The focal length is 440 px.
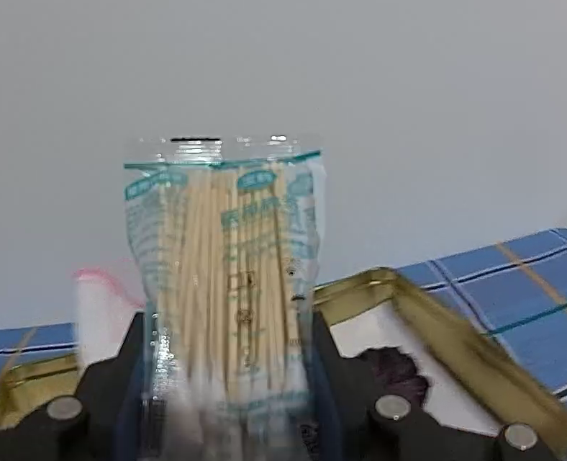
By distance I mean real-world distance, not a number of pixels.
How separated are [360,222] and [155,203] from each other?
0.976 feet

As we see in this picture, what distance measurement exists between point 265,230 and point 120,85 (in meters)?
0.253

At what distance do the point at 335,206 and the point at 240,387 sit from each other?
0.293m

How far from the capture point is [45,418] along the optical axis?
0.223 feet

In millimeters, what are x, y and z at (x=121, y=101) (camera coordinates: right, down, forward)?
(-123, -99, 313)

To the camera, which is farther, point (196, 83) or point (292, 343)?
point (196, 83)

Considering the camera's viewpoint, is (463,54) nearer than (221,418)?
No

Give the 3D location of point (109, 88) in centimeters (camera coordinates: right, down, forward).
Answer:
(-13.2, -10.8, 30.6)

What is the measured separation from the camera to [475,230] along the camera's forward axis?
415 mm

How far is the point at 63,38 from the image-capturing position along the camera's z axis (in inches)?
11.13

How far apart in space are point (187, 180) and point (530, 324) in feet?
0.987

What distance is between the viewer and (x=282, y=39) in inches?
12.31

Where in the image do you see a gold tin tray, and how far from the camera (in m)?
[455,348], 0.257 m

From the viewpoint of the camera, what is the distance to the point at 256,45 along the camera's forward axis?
0.312 meters

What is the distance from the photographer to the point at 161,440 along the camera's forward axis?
0.091 metres

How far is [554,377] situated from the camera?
246mm

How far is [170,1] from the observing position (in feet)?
0.937

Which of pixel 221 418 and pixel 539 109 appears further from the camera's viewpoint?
pixel 539 109
